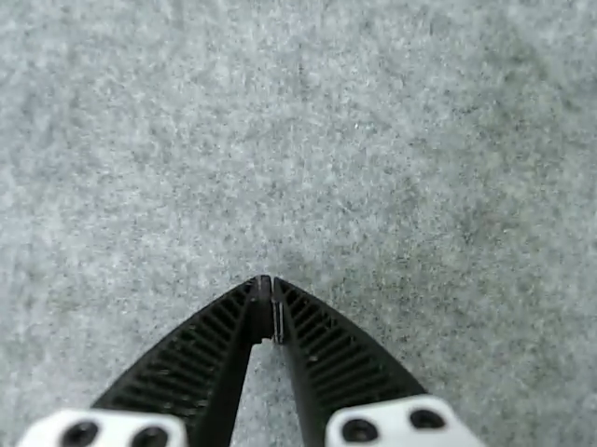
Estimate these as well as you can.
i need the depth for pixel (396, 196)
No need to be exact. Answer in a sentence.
The z-distance from the camera to pixel (396, 196) is 16 centimetres.
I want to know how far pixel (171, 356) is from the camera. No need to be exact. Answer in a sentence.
The z-distance from the camera to pixel (171, 356) is 9 centimetres.
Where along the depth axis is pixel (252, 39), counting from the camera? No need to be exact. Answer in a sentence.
The depth of pixel (252, 39) is 17 centimetres.
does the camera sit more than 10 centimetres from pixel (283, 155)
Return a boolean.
true
